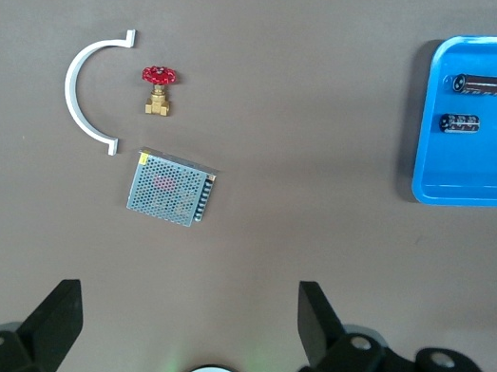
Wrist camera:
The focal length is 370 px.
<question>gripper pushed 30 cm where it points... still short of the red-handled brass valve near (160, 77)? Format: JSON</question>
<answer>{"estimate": true}</answer>
